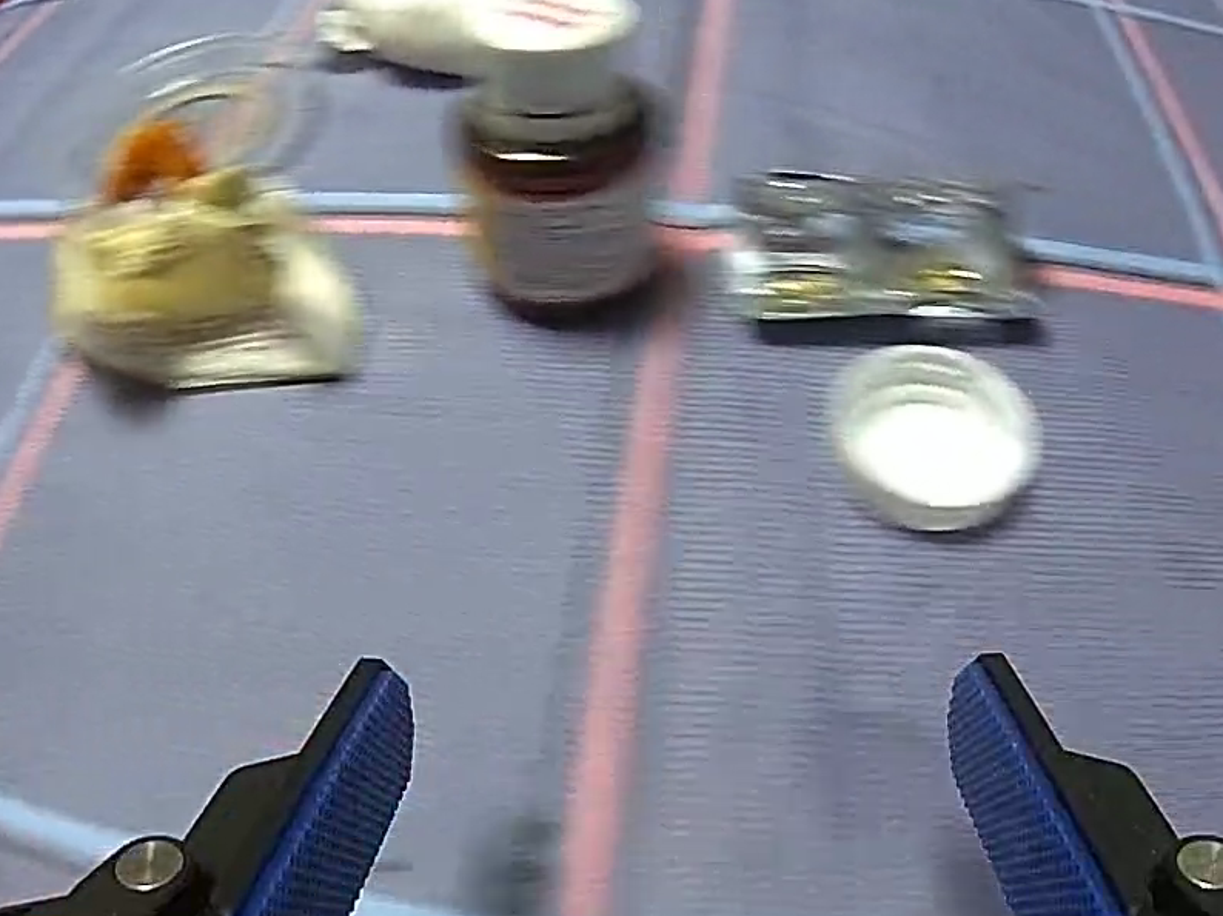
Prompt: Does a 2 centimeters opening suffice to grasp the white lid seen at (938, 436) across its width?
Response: Nope

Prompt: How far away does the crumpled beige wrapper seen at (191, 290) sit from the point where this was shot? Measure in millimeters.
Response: About 187 millimeters

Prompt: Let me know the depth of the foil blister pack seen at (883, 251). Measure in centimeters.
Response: About 22.8 centimeters

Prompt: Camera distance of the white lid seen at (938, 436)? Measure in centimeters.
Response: About 19.3 centimeters

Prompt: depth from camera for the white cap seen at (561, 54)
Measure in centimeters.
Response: About 16.5 centimeters

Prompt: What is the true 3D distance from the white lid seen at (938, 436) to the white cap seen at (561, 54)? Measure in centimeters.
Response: About 10.7 centimeters

